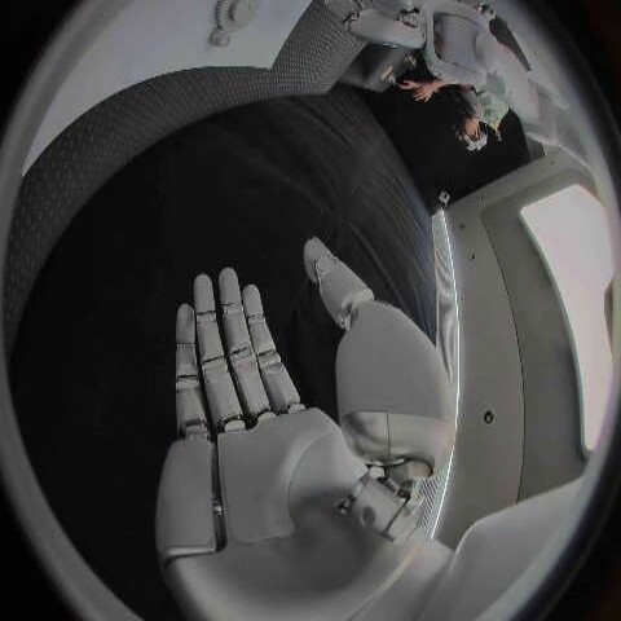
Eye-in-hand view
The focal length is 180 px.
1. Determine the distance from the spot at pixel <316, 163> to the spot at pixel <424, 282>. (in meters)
The distance from the spot at pixel <316, 163> to the spot at pixel <424, 282> is 1.22 m.
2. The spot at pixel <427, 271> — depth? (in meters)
The estimated depth of the spot at pixel <427, 271> from the camera is 1.47 m.
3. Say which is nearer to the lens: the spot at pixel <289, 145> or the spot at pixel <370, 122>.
Of the spot at pixel <289, 145> and the spot at pixel <370, 122>, the one in front from the camera's view is the spot at pixel <289, 145>.
